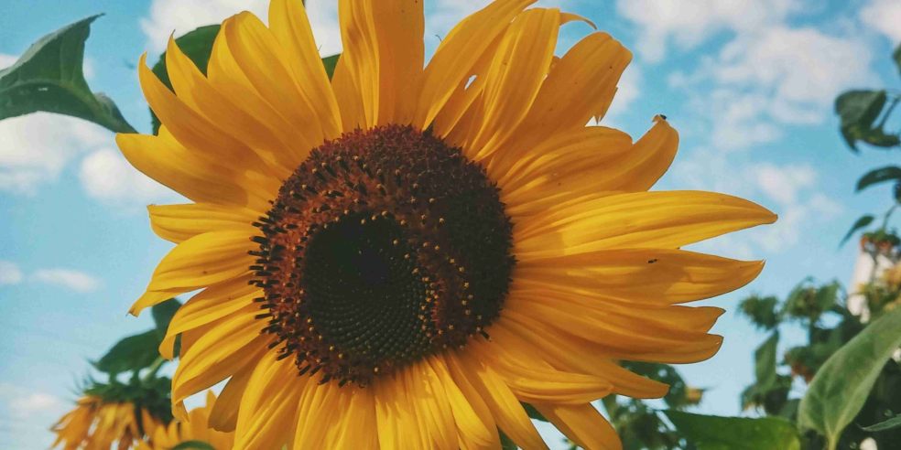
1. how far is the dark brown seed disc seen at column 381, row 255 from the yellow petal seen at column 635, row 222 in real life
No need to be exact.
9 centimetres
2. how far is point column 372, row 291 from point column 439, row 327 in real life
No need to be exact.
4 centimetres
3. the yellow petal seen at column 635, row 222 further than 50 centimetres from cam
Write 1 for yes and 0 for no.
0
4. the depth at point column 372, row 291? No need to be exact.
44 centimetres
